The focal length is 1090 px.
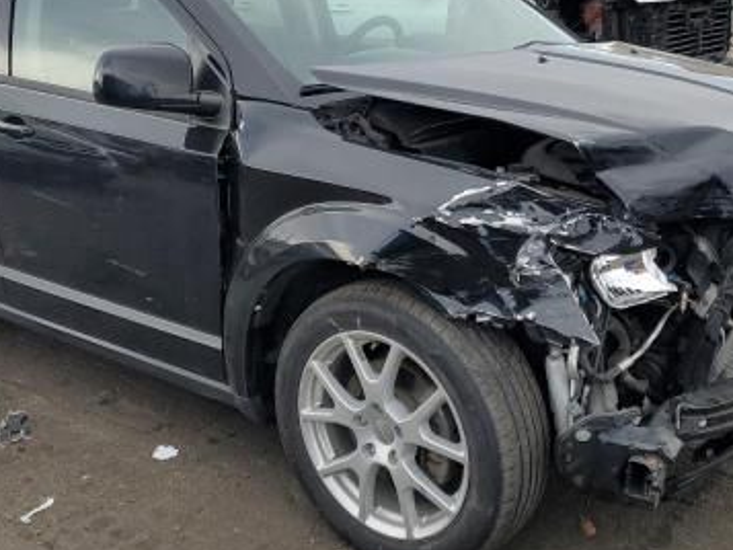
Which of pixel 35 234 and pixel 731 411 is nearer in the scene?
pixel 731 411

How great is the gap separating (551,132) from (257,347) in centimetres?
114

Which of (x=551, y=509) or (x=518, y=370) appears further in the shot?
(x=551, y=509)

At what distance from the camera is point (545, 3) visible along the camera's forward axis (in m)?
8.65

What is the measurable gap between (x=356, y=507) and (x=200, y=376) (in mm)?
723

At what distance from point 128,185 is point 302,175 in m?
0.74

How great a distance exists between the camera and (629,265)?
2743mm

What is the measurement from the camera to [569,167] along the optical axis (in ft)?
9.75

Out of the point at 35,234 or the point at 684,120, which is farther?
the point at 35,234

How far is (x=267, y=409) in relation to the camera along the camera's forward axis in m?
3.50

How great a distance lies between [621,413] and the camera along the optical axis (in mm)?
2745

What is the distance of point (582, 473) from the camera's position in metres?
2.76

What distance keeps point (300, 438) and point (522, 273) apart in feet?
3.12

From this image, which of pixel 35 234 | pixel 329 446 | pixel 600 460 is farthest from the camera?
pixel 35 234

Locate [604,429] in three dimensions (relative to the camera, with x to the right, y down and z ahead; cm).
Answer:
(59, 38, 272)

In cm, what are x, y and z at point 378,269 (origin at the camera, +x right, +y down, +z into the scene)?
(3, -1, 291)

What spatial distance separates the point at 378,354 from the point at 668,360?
0.79 metres

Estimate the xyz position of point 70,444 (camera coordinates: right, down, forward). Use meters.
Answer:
(-1.10, 0.63, 3.99)

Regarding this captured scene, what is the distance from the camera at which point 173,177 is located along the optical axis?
3424 millimetres

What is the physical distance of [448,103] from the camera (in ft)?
9.90

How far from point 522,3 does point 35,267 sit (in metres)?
2.26

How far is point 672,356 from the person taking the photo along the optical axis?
9.50 ft

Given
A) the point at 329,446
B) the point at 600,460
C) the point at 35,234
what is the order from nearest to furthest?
1. the point at 600,460
2. the point at 329,446
3. the point at 35,234
